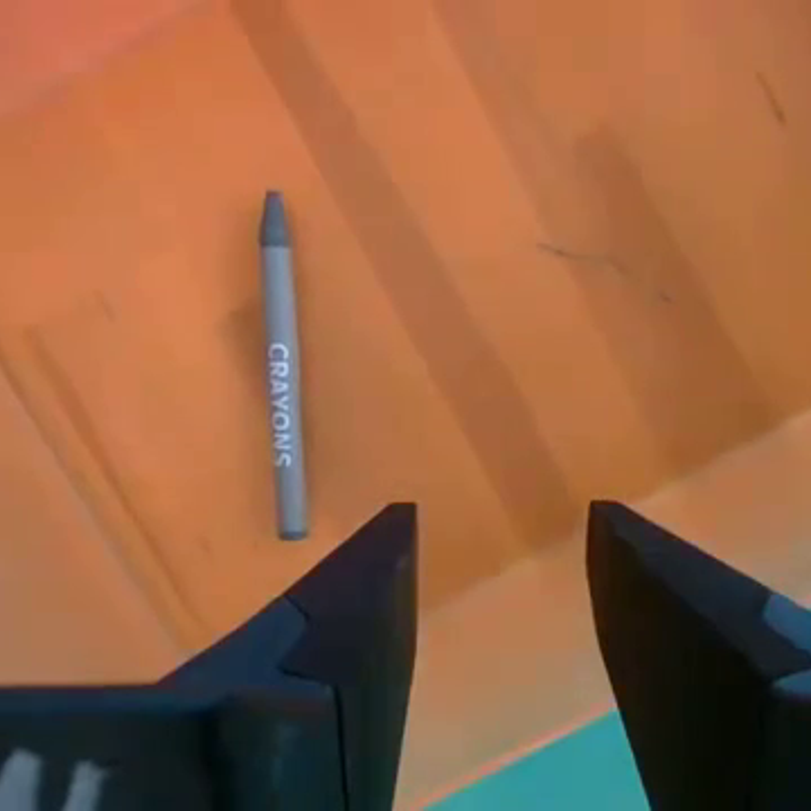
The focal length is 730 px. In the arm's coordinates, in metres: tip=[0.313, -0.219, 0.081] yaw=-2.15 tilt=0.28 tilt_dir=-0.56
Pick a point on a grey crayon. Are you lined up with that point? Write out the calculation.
Grey crayon: pixel (282, 372)
Where the gripper would land: (485, 450)
Error right in the picture ≈ -0.052 m
Error up in the picture ≈ 0.021 m
Picture right, in the arm's axes = (cos(yaw), sin(yaw)) = (cos(-2.15), sin(-2.15)) = (-0.547, -0.837)
Picture up, in the arm's axes = (-sin(yaw), cos(yaw)) = (0.837, -0.547)
Move = error right * picture right + error up * picture up = -0.052 * (-0.547, -0.837) + 0.021 * (0.837, -0.547) = (0.046, 0.032) m
New position = tip + move = (0.313, -0.219) + (0.046, 0.032) = (0.359, -0.187) m
Length of the move = sqrt(0.046^2 + 0.032^2) = 0.056 m
Lined up (within 0.02 m)? 0.056 >= 0.02, so no
